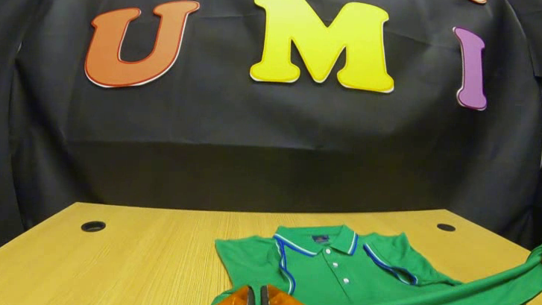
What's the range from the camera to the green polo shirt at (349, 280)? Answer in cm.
27.4 centimeters
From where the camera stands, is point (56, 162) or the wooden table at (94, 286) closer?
The wooden table at (94, 286)
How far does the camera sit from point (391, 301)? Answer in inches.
8.0 inches
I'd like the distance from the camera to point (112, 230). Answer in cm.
36.6 centimeters
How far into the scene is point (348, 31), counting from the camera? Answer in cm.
52.6 centimeters
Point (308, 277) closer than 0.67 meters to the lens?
Yes
